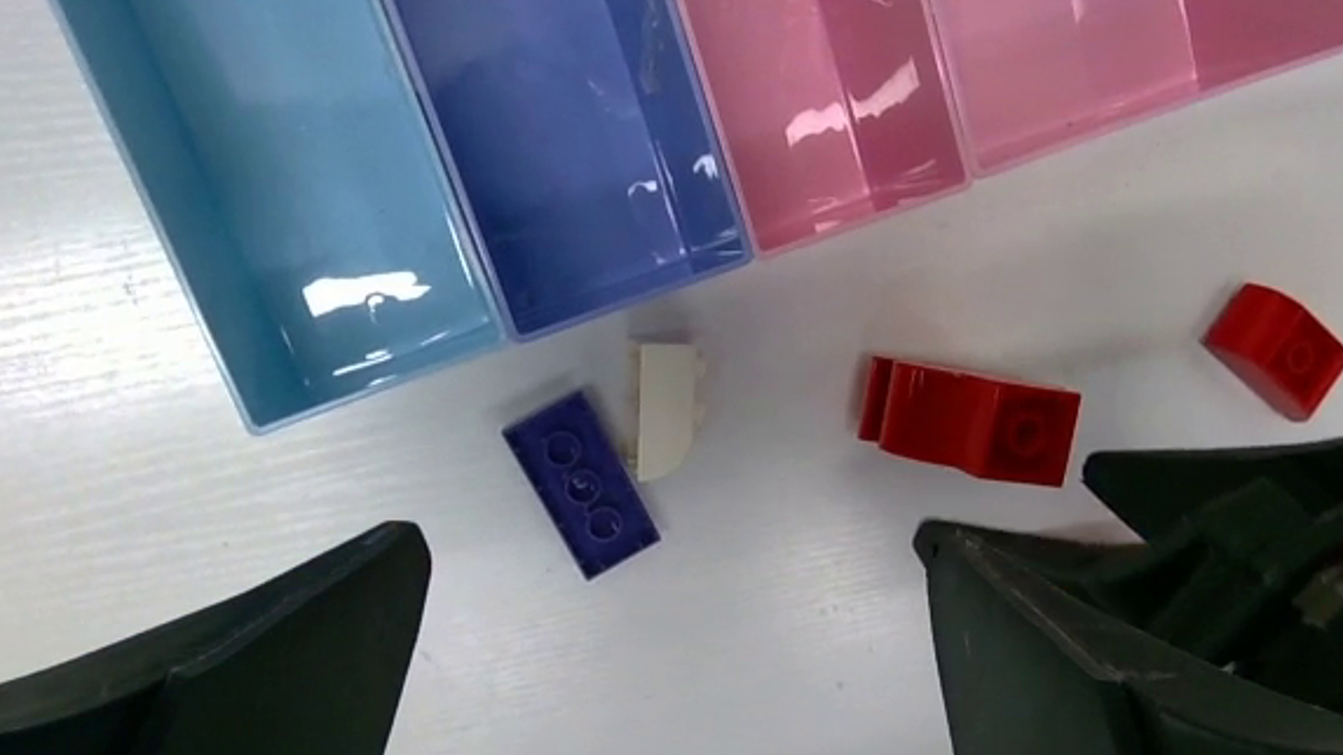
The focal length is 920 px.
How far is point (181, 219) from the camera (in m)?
0.25
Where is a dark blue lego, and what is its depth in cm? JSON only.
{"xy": [582, 484], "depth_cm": 33.4}
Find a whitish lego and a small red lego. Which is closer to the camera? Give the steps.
Whitish lego: pixel (666, 406), depth ~ 31.4 cm
Small red lego: pixel (1276, 350), depth ~ 38.1 cm
Depths: 31.4 < 38.1
Closer to the camera: whitish lego
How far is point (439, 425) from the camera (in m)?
0.33
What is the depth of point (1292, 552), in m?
0.16
